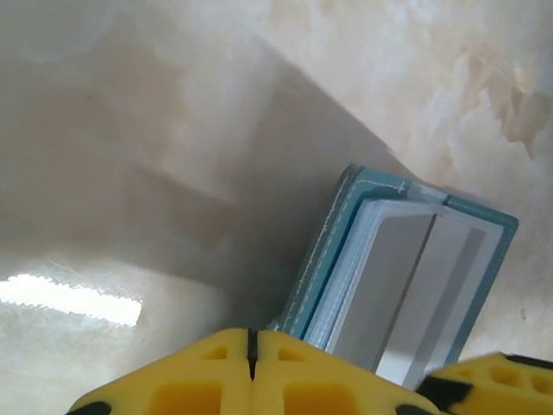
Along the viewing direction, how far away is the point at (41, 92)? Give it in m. 0.092 m
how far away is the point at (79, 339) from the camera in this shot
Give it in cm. 11.8 cm
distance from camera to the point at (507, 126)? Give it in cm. 20.2 cm
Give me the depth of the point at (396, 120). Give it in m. 0.160 m
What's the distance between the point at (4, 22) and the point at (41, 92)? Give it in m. 0.015 m
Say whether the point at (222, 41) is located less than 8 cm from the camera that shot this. No
